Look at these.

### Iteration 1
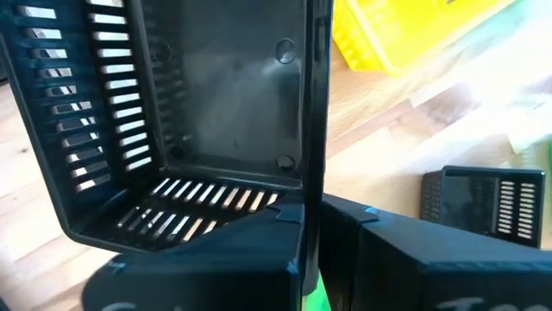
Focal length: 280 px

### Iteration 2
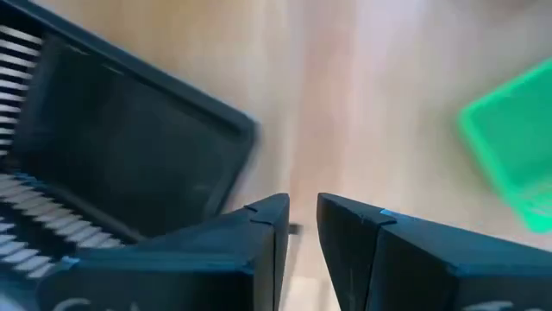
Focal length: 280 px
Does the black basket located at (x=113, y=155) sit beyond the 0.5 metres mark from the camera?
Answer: no
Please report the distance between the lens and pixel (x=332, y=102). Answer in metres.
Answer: approximately 0.288 metres
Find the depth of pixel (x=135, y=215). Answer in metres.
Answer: approximately 0.328 metres
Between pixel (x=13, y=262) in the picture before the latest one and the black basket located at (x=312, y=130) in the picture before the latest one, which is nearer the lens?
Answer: the black basket located at (x=312, y=130) in the picture before the latest one
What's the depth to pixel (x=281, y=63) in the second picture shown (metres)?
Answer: approximately 0.292 metres
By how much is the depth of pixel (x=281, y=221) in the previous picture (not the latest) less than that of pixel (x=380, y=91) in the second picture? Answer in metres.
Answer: 0.212 metres
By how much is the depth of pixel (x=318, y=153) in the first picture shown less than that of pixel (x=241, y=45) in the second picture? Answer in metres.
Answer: 0.203 metres
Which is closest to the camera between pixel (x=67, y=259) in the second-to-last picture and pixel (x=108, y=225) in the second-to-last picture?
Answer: pixel (x=108, y=225) in the second-to-last picture
